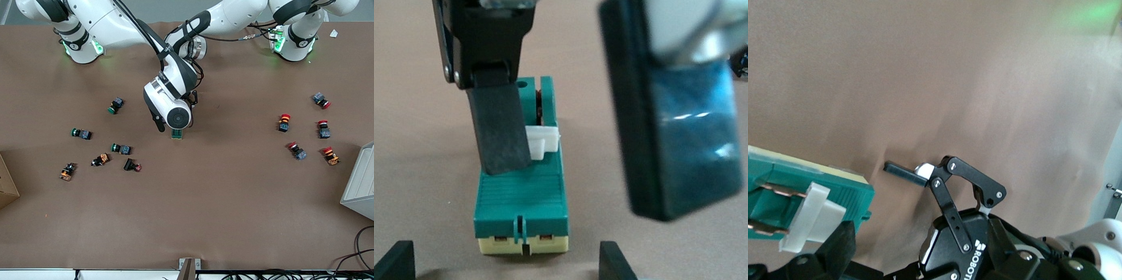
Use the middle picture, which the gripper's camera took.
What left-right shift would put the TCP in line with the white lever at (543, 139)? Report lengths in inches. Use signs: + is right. +0.8
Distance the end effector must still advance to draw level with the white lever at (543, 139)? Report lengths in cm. 0.6
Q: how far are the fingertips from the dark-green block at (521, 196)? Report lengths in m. 0.040
